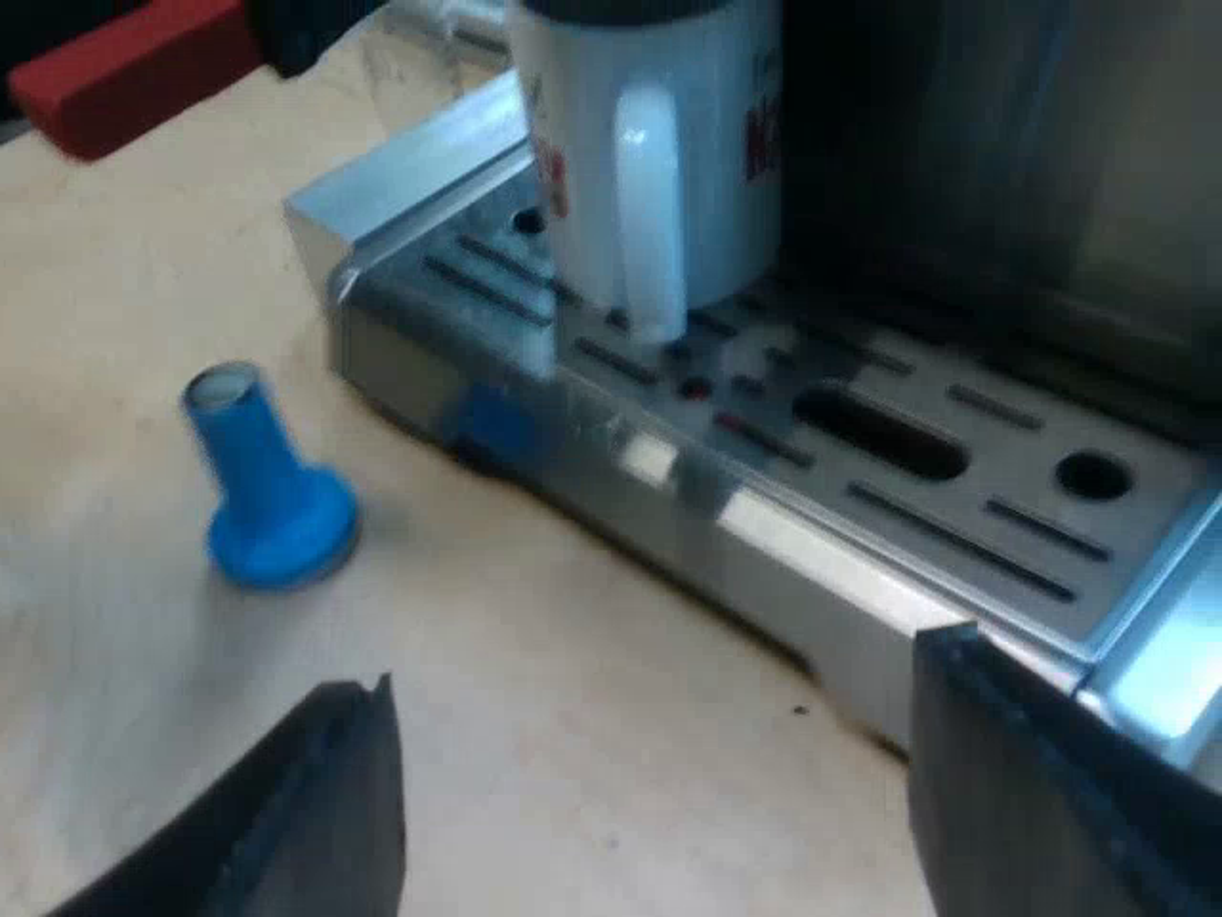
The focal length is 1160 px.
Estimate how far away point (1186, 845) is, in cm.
7.5
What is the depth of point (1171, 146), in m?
0.307
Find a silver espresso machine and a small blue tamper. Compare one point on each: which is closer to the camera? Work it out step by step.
Silver espresso machine: pixel (1070, 191), depth ≈ 33.5 cm
Small blue tamper: pixel (268, 497), depth ≈ 38.1 cm
Comparison: 33.5 < 38.1
Closer to the camera: silver espresso machine
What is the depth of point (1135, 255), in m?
0.332
